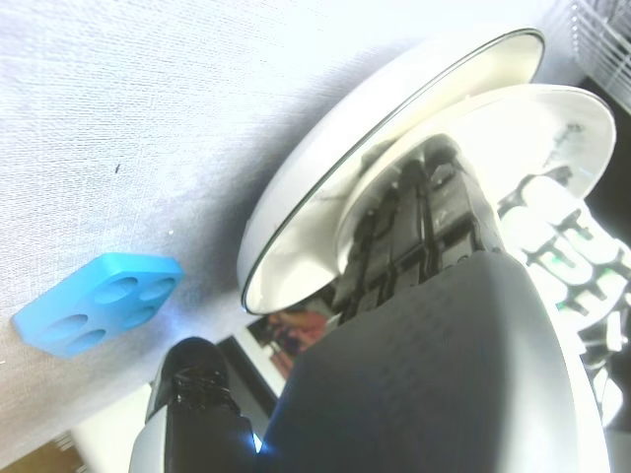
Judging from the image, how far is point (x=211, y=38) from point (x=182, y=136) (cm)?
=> Estimated: 2.2 cm.
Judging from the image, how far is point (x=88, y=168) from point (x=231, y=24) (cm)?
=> Estimated: 4.0 cm.
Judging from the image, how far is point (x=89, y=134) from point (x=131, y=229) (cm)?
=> Estimated: 3.3 cm.
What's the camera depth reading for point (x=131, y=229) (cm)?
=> Looks like 8.6 cm.
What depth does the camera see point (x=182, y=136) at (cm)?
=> It's about 7.3 cm away.
